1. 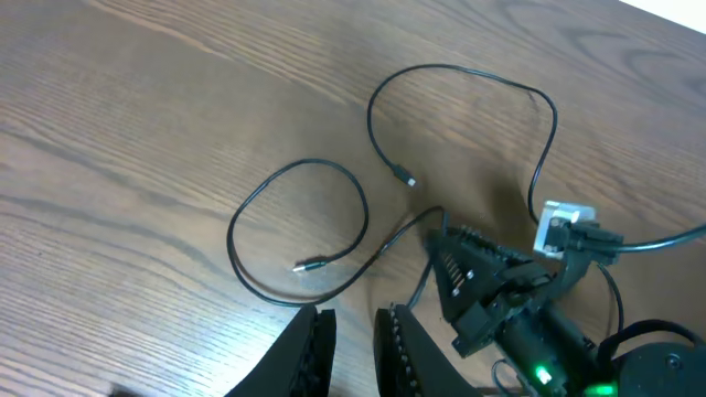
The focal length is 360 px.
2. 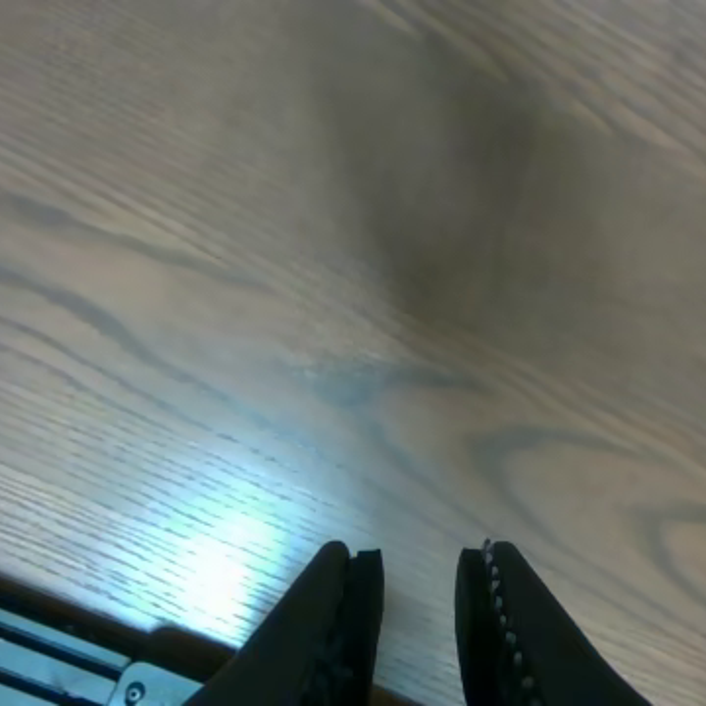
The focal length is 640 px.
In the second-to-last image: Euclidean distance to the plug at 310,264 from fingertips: 0.308 m
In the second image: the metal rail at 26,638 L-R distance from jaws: Left by 0.200 m
